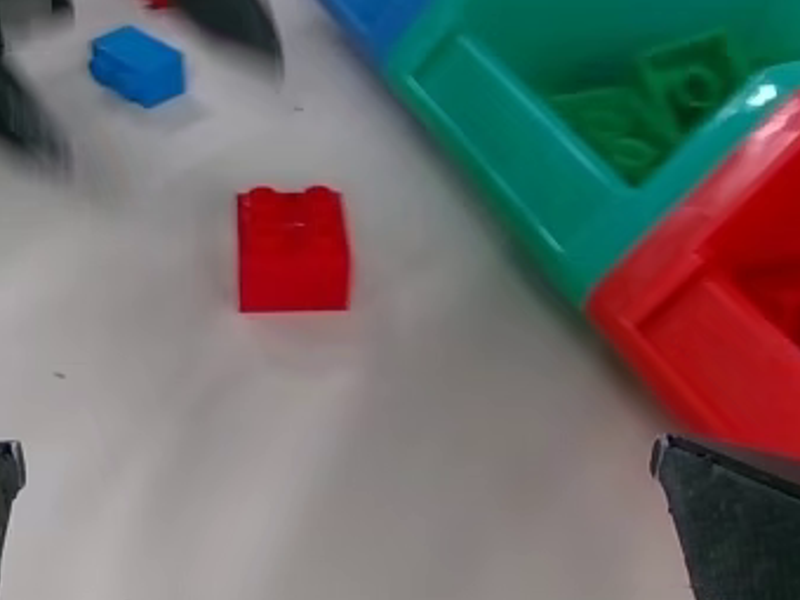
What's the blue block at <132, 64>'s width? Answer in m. 0.024 m or so.
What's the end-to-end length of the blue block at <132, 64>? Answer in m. Best guess, 0.036 m.
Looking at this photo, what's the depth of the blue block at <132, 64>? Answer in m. 0.328 m or so.
